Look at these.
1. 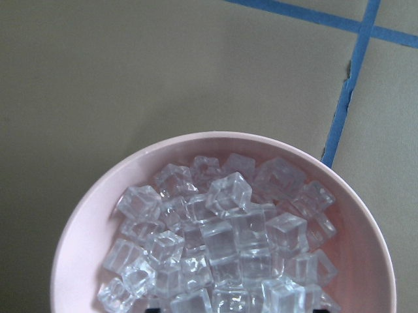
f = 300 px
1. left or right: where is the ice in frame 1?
Left.
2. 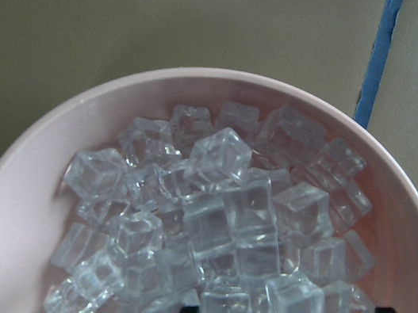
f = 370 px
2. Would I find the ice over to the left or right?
Right.
